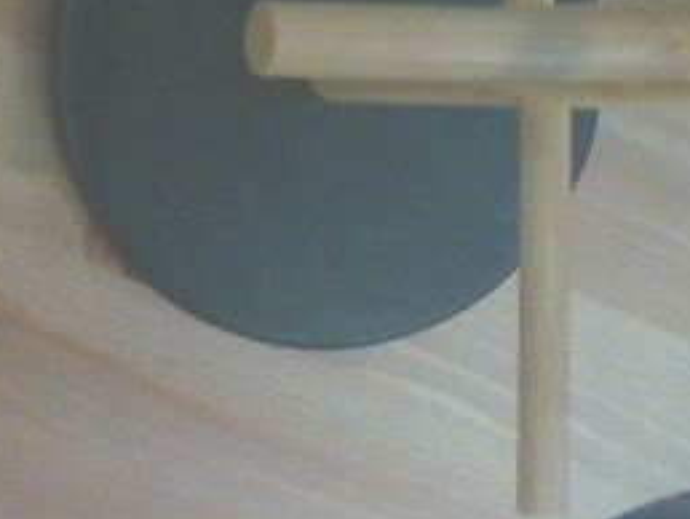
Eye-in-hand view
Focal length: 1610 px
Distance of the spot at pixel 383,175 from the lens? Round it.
18in

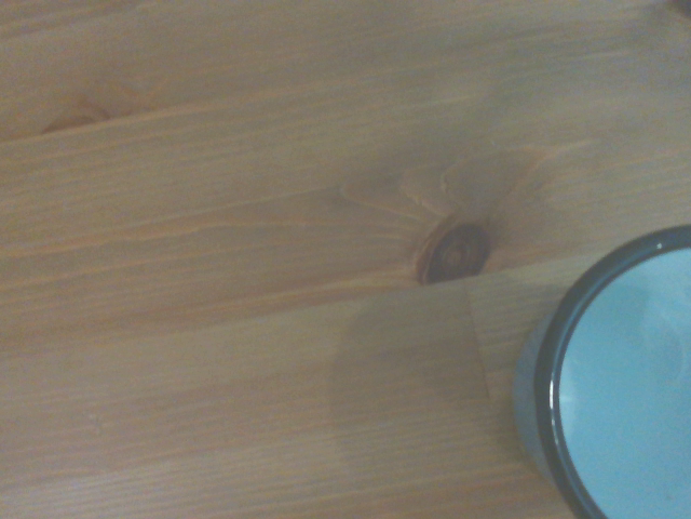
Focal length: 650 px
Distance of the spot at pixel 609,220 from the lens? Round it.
10in

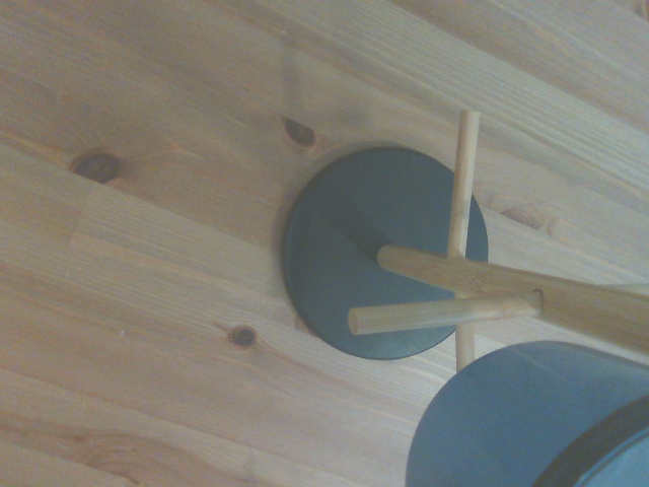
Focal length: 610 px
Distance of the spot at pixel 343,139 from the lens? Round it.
18in

